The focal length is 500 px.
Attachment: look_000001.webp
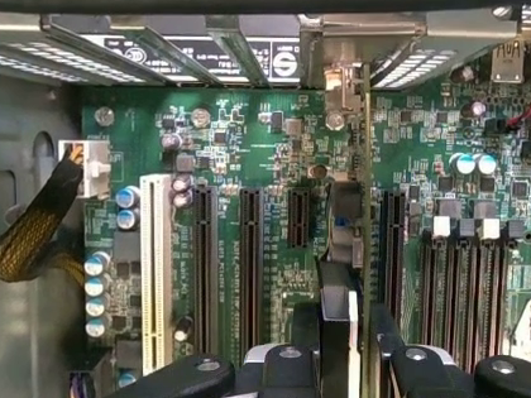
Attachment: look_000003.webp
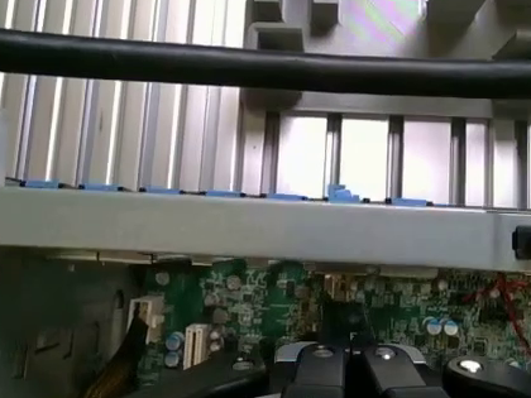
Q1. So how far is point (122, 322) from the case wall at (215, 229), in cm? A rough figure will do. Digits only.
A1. 17

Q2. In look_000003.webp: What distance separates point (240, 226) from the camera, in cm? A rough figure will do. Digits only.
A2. 14

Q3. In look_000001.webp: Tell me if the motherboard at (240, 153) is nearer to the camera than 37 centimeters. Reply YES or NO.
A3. YES

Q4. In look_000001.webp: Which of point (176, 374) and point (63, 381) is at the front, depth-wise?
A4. point (176, 374)

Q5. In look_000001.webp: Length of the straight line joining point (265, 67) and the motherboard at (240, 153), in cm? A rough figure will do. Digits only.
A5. 4

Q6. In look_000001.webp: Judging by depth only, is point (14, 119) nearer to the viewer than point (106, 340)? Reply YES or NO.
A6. YES

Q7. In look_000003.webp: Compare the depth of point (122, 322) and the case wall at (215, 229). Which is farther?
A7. point (122, 322)

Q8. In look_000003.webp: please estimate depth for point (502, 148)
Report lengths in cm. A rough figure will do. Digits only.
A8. 30

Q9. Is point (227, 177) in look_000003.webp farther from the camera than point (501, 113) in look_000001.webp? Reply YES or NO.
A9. YES

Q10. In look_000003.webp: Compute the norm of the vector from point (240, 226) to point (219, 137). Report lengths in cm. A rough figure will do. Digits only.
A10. 19

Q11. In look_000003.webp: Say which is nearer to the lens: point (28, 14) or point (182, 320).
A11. point (182, 320)

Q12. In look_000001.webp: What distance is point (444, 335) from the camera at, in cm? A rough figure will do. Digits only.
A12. 22

